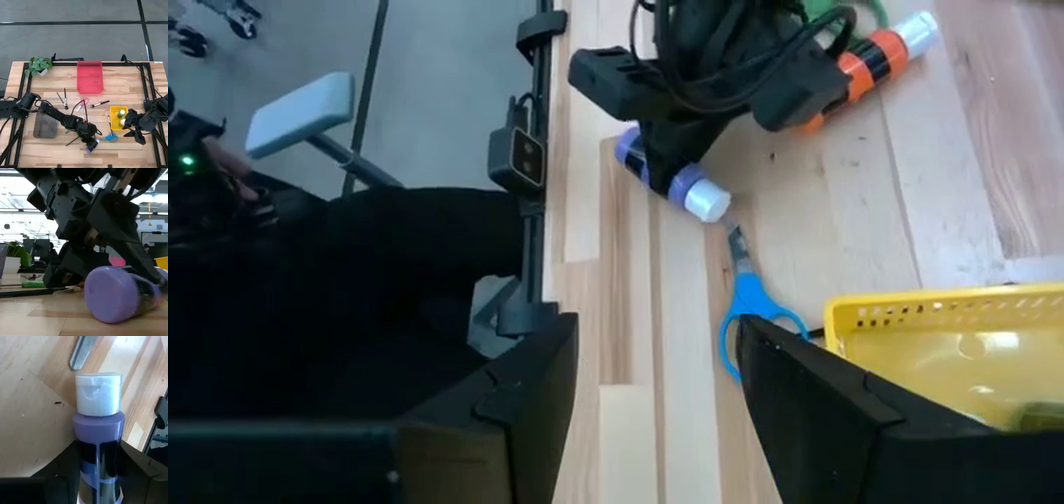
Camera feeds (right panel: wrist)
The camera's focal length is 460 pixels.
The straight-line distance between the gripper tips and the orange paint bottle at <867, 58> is 11 in.
